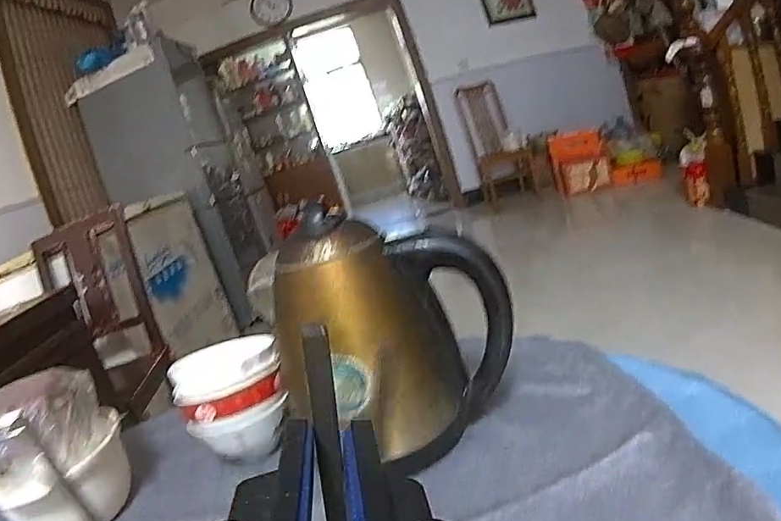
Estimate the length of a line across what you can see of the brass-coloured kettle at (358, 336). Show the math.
Real size ~ 20.0 cm
Opposite edges: (275, 319), (505, 368)
Apparent size = sqrt((505 - 275)**2 + (368 - 319)**2) = 235 px
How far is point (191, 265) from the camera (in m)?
2.463
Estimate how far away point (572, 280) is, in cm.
221.5
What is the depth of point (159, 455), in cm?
59.7
